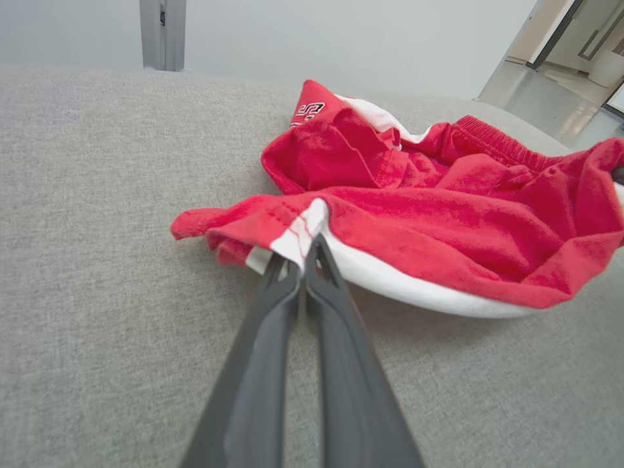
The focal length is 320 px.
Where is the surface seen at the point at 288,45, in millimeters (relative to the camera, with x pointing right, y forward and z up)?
(-50, 662, 405)

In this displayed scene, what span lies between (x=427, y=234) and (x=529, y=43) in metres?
4.712

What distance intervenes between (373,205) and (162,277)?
0.352 ft

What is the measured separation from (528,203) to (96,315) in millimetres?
249

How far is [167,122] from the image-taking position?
22.8cm

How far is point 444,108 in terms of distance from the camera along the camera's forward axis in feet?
1.492

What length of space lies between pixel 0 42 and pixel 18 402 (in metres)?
0.635

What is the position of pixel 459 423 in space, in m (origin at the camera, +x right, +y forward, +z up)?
(0.067, 0.149, -0.086)

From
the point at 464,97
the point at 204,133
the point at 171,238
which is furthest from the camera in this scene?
the point at 464,97

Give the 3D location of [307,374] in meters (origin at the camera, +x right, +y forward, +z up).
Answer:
(-0.002, 0.135, -0.059)

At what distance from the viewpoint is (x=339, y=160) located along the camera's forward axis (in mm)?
166

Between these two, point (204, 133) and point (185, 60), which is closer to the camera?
point (204, 133)

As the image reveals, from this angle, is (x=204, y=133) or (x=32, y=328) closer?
(x=32, y=328)

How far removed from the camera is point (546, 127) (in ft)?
7.814

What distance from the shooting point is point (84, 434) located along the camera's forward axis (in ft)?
0.331

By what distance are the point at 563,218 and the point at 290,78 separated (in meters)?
0.659

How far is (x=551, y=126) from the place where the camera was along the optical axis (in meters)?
2.451

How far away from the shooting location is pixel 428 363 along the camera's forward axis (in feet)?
0.528

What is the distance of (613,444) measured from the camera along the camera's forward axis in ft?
0.567

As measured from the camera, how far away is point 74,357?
0.113 metres

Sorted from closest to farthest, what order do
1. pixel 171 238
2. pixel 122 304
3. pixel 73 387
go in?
pixel 73 387 < pixel 122 304 < pixel 171 238

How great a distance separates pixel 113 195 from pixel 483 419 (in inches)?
8.57

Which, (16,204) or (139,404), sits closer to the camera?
(139,404)
